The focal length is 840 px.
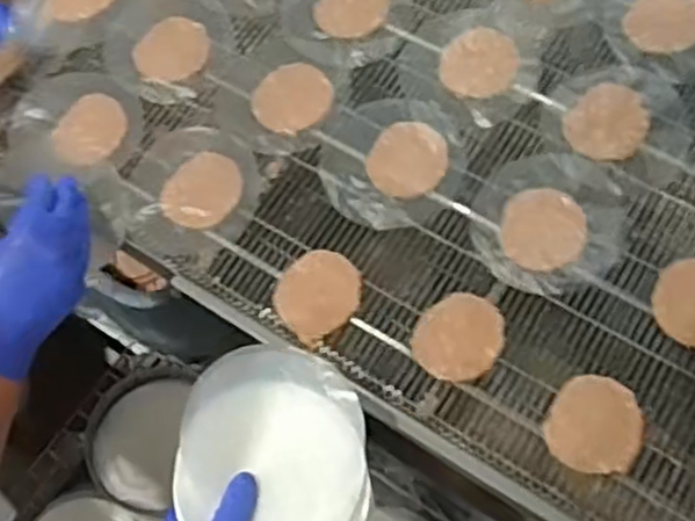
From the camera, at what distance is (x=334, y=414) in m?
0.568

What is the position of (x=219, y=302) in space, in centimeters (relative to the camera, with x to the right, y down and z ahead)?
(-10.6, 3.5, 69.5)

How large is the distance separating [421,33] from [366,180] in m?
0.161

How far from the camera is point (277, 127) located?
0.740 m

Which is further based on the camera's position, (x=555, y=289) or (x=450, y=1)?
(x=450, y=1)

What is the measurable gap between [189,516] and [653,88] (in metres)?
0.520

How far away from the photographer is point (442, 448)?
0.636m

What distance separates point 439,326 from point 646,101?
27.2 centimetres

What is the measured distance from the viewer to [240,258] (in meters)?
0.705

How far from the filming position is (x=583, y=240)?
686mm

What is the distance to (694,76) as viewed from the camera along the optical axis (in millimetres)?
736

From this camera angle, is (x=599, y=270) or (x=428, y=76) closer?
(x=599, y=270)

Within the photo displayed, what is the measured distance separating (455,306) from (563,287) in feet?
0.291

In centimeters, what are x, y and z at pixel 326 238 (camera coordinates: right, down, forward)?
(-1.8, -1.9, 70.4)

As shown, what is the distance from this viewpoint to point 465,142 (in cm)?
72.6

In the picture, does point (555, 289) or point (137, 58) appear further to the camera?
point (137, 58)

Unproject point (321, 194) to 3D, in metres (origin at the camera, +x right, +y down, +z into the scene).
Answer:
(-0.022, -0.057, 0.715)

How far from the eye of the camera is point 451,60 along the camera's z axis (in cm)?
75.7

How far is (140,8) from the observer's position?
2.617 ft

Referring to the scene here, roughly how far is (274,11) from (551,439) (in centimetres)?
45.8

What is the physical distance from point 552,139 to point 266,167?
246 mm
